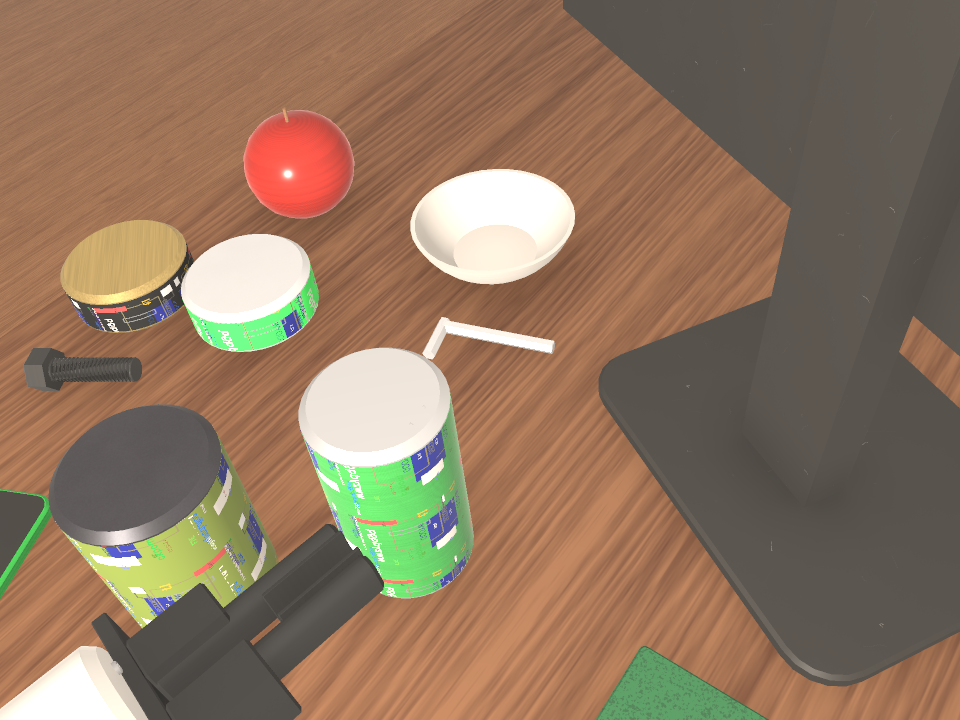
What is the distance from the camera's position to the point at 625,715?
0.37 metres

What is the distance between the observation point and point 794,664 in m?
0.40

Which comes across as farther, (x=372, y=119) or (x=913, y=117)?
(x=372, y=119)

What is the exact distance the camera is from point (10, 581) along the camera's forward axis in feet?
1.54

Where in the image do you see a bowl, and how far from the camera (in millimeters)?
(493, 225), 633 millimeters

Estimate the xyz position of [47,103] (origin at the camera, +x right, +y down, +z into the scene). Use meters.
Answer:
(-1.139, -0.676, 2.314)

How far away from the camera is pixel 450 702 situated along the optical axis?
40.8 centimetres

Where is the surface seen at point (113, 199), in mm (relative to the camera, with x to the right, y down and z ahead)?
(-833, -365, 1996)

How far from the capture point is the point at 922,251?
0.33 m

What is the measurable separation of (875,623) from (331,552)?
0.26 meters

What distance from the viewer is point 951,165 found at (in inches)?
11.88

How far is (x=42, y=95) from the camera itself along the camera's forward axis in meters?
2.35

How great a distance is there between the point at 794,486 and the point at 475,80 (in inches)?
18.90

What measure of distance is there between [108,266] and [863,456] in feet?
1.58

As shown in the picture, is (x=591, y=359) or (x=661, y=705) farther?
(x=591, y=359)

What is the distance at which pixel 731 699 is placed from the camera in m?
0.37

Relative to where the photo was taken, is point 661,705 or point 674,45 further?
point 674,45

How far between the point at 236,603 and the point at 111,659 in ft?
0.15
